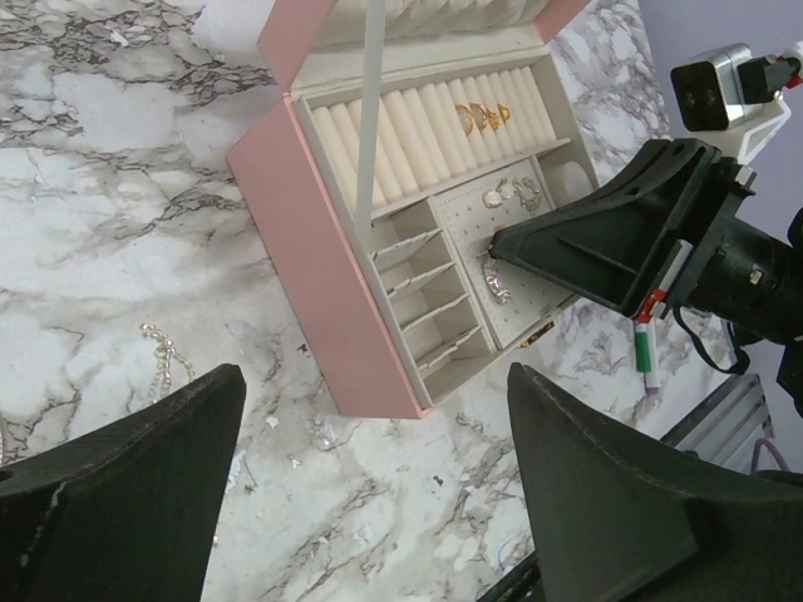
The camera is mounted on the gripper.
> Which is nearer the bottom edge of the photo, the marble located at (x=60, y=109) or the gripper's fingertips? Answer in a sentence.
The gripper's fingertips are nearer the bottom of the photo than the marble located at (x=60, y=109).
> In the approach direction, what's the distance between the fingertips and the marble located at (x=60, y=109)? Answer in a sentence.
Along the gripper's pointing direction, the marble located at (x=60, y=109) lies ahead of the fingertips by 16.4 centimetres.
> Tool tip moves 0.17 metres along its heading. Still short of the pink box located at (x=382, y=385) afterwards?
No
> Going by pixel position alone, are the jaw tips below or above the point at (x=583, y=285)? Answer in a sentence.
The jaw tips appear below the point at (x=583, y=285) in the photo.
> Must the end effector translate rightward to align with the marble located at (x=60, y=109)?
No
